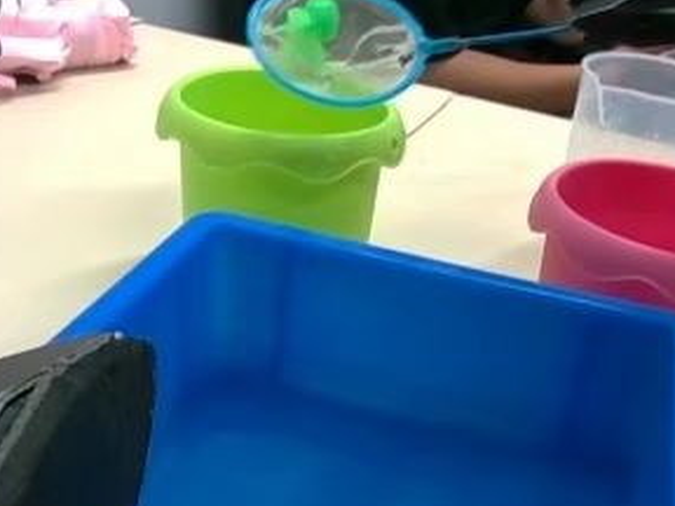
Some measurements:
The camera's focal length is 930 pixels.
1. Find the depth of pixel (73, 380).
a. 79 millimetres
b. 20 millimetres
c. 32 millimetres
d. 50 millimetres
a
2. Report the depth value at pixel (205, 352).
a. 346 millimetres
b. 1498 millimetres
c. 720 millimetres
a
3. Determine whether pixel (645, 308) is positioned at a distance of less than 100 millimetres from the camera.
a. Yes
b. No
b
4. Compare the depth of pixel (624, 422) and pixel (394, 26); which is closer to the camera?
a. pixel (394, 26)
b. pixel (624, 422)
b
5. Estimate the distance between the camera and pixel (59, 474).
a. 129 millimetres
b. 230 millimetres
c. 72 millimetres
d. 40 millimetres
c
6. Depth estimate for pixel (237, 263), please.
a. 1276 millimetres
b. 659 millimetres
c. 341 millimetres
c
7. For the log: distance between pixel (59, 474) and pixel (237, 263)?
a. 2273 millimetres
b. 1117 millimetres
c. 548 millimetres
d. 269 millimetres
d
